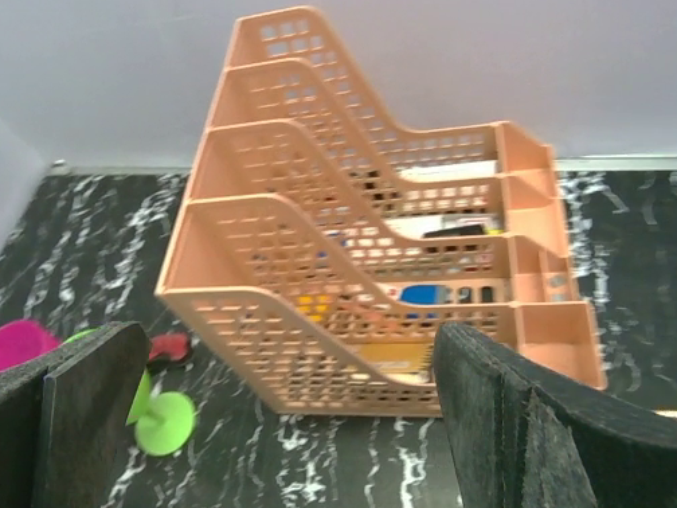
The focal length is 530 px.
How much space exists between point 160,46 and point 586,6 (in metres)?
0.50

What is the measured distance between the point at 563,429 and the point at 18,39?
33.91 inches

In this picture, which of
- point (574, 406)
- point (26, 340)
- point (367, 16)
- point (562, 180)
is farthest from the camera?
point (562, 180)

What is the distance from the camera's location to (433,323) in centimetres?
54.4

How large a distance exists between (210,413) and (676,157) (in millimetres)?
632

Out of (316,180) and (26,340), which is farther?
(26,340)

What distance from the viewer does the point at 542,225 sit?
60.8 cm

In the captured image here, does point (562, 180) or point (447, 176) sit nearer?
point (447, 176)

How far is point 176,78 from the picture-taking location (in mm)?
723

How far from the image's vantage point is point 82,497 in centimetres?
10.9

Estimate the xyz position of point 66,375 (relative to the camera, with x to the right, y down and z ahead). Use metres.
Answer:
(-0.054, 0.024, 0.101)

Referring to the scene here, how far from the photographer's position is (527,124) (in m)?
0.68

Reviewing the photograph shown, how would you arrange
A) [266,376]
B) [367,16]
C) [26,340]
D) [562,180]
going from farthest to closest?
[562,180] > [367,16] > [26,340] > [266,376]

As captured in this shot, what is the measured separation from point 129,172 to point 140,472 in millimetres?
500

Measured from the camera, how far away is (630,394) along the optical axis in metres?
0.52

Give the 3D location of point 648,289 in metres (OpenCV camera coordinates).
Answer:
(0.327, 0.038, 0.571)

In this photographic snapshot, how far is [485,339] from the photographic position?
125 millimetres

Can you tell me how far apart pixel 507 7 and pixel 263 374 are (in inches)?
17.57

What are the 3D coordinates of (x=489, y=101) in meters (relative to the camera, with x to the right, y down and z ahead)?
(0.183, -0.185, 0.658)

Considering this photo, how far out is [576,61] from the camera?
23.37 inches

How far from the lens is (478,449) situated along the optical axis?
0.375ft

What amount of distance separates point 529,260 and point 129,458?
500mm

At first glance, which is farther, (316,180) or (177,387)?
(177,387)
